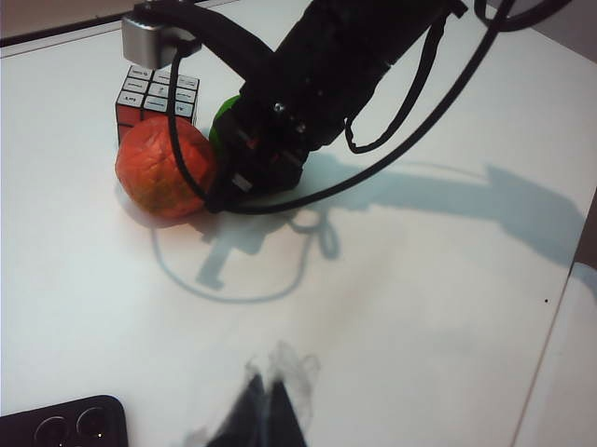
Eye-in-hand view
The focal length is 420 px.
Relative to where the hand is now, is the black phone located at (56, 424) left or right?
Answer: left
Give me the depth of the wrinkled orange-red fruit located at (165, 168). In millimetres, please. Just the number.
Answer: 290
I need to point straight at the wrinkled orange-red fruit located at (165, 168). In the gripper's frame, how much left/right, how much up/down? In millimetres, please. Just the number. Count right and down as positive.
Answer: (-89, 27)
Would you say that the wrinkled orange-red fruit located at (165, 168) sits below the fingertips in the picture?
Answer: no
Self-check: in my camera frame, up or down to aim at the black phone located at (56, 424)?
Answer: down
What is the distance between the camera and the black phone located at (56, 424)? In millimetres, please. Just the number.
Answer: 223
